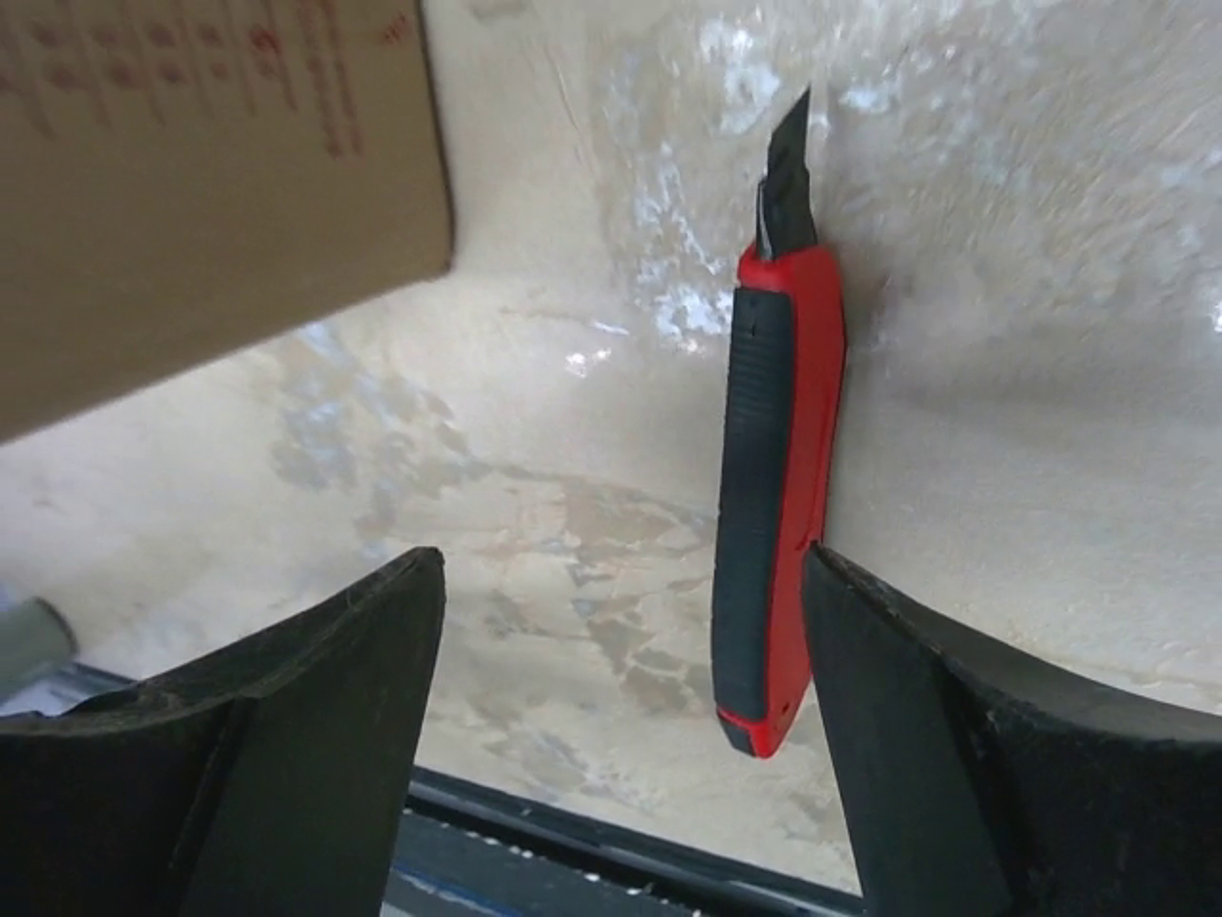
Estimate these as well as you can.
in the frame, does the red-and-black utility knife seen at <787, 329> sit left or right of the box seen at <222, 170>?
Answer: Right.
Is the box seen at <222, 170> down or up from the red-and-black utility knife seen at <787, 329>, going by the image?
Answer: Up.
